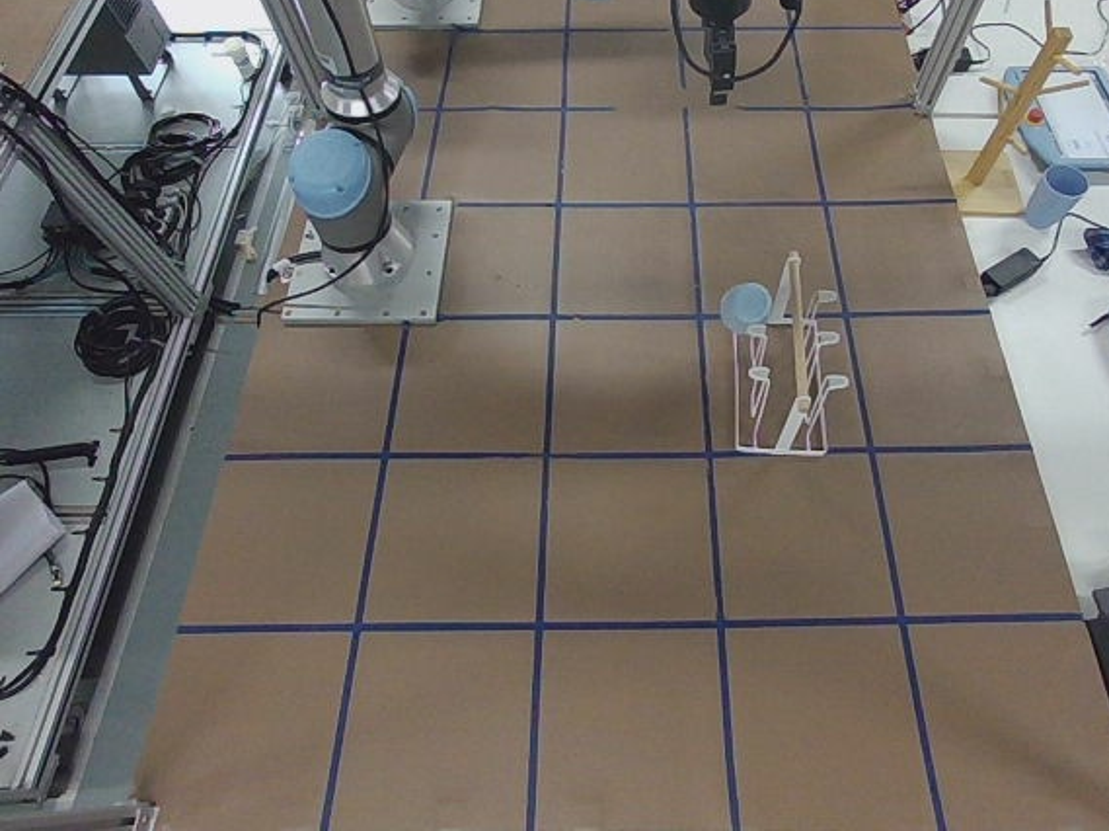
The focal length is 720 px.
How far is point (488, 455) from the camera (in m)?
1.061
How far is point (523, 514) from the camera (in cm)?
102.0
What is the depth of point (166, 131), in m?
2.289
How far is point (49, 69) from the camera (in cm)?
146.8
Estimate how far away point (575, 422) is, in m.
1.087
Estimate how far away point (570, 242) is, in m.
1.255
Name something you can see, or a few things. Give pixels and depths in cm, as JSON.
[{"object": "wooden mug tree stand", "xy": [993, 178], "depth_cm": 140.0}, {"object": "black power adapter", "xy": [1008, 272], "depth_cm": 128.5}, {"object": "blue cup on desk", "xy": [1061, 188], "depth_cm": 129.8}]
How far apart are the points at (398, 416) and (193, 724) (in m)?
0.457
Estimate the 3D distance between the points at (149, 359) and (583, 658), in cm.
155.8
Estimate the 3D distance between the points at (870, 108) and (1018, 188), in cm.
32.7
